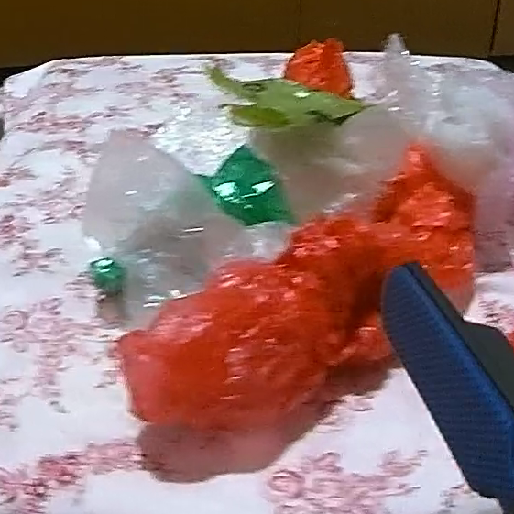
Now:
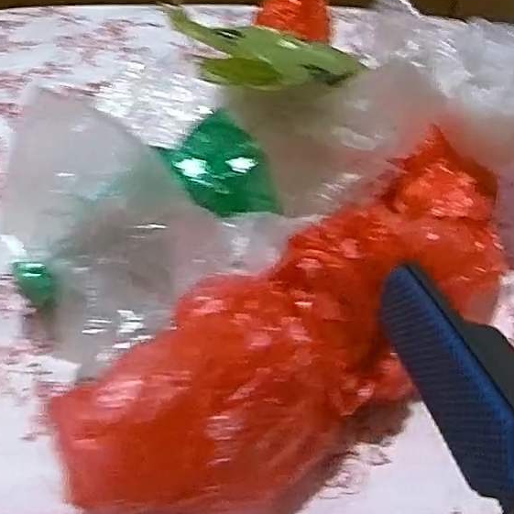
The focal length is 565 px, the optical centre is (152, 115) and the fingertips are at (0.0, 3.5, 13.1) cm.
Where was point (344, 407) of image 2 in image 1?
[330, 357]
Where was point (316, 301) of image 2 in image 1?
[305, 277]
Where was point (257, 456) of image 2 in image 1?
[261, 378]
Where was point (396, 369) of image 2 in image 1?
[372, 335]
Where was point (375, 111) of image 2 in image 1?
[365, 145]
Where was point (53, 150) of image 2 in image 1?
[120, 176]
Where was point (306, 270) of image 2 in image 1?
[298, 256]
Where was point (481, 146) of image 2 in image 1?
[456, 170]
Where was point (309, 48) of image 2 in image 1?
[317, 96]
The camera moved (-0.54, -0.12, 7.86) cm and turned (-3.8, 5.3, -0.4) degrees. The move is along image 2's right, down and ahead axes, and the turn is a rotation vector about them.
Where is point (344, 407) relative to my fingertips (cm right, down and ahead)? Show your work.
In image 1: (330, 357)
Lens distortion: too large to triangulate
Depth ~ 15.0 cm
Right of the camera ~ 5.9 cm
Down from the camera ~ 9.0 cm
From the fingertips = (right, down, depth) - fingertips = (5.9, 9.0, 15.0) - (0.0, 3.5, 13.1) = (5.9, 5.5, 1.9) cm
Would the fingertips close on that exact spot? no
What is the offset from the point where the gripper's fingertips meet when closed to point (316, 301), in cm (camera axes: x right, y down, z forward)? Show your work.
In image 1: (305, 277)
Lens distortion: large, but it has little effect on this depth
Without the rotation = (305, 277) rotated by (3.8, -5.3, 0.4) degrees = (247, 235)
Disparity in x = 247 - 316 = -69 px
Pixels from centre = 247 - 152 = 95 px
Depth = (focal length * move right - pixels from centre * move ahead) / disparity = (565 * (-0.54) - 95 * 7.86) / (-69) = (-305.1 - 746.7) / (-69) = -1051.8 / (-69) = 15.2 cm
Right of the camera ~ 4.7 cm
Down from the camera ~ 5.4 cm
From the fingertips = (right, down, depth) - fingertips = (4.7, 5.4, 15.2) - (0.0, 3.5, 13.1) = (4.7, 1.9, 2.1) cm
Would the fingertips close on that exact spot? no
